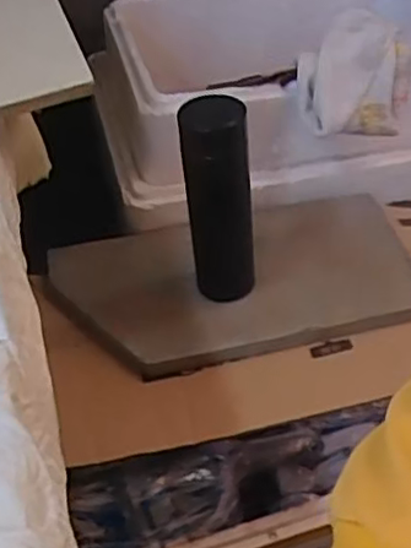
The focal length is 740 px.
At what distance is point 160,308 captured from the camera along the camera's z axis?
0.77 meters

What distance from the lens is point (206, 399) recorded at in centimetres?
69.5

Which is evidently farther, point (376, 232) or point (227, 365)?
point (376, 232)

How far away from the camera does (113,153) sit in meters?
0.89

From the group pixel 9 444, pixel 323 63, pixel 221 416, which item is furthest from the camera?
pixel 323 63

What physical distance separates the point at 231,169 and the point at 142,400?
231 millimetres

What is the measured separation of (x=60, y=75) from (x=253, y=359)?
12.49 inches

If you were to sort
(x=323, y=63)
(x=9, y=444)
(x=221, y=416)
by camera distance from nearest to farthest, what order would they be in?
(x=9, y=444) < (x=221, y=416) < (x=323, y=63)

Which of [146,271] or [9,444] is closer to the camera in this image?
[9,444]

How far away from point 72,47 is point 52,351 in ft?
0.98

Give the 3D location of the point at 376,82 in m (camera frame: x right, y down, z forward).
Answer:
(0.182, -0.204, 0.781)

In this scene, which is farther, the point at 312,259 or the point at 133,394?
the point at 312,259

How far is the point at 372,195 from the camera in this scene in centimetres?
88.6

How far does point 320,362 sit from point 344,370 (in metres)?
0.02

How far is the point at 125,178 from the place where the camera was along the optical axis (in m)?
0.85

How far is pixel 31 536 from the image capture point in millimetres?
365

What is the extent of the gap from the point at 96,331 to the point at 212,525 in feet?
0.76

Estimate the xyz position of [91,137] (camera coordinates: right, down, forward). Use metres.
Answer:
(-0.136, -0.163, 0.892)

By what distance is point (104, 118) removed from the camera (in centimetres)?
90.5

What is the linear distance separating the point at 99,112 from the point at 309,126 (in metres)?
0.26

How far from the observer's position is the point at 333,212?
2.835 ft

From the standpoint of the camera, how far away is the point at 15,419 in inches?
16.08

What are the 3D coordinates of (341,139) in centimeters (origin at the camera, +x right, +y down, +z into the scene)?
(16.0, -15.8, 85.7)
